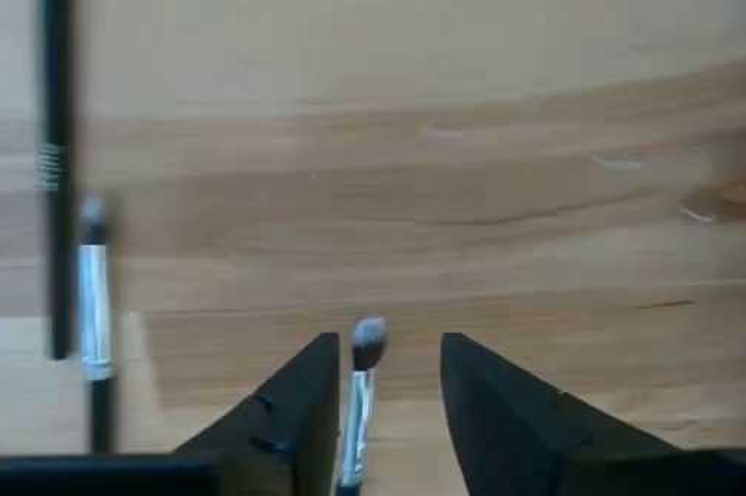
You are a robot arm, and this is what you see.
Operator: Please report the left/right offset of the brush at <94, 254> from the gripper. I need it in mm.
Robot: left: 80 mm
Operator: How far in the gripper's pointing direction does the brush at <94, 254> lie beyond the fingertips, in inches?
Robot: roughly 1.1 in
